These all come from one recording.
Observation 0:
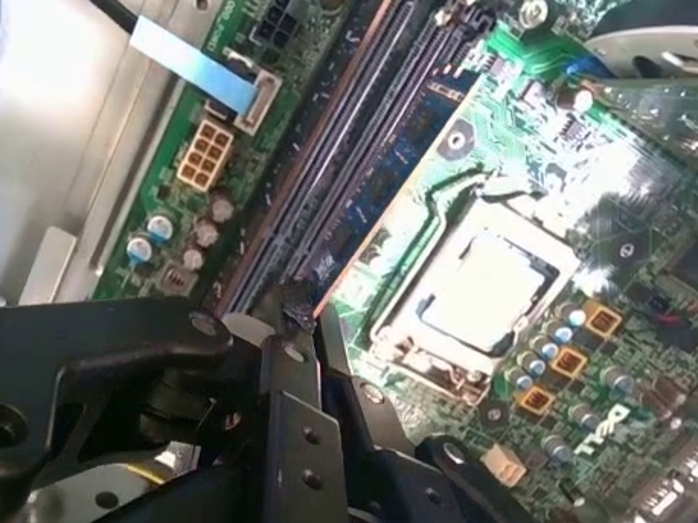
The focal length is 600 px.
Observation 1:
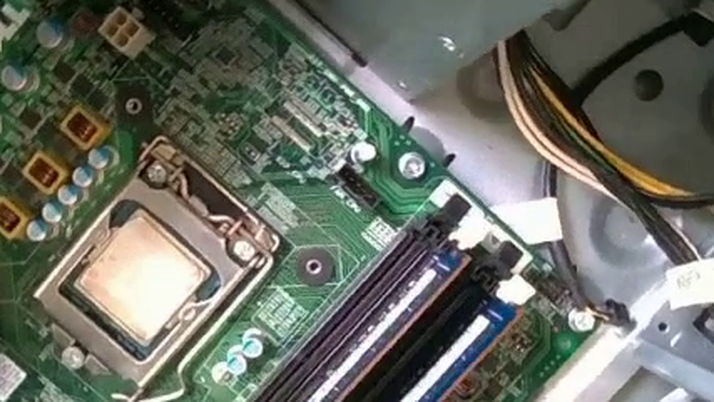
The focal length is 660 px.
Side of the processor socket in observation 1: left.
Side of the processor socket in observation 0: right.
